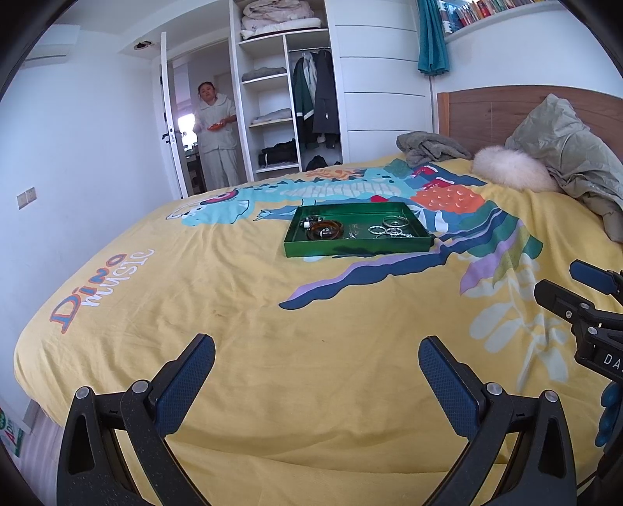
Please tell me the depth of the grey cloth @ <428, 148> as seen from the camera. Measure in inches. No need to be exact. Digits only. 35
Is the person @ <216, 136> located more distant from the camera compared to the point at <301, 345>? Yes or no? yes
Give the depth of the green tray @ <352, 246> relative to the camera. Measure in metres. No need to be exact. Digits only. 0.47
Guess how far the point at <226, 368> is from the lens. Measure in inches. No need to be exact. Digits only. 11
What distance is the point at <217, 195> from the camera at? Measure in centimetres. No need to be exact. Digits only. 112
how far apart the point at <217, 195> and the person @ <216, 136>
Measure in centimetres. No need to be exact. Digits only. 150
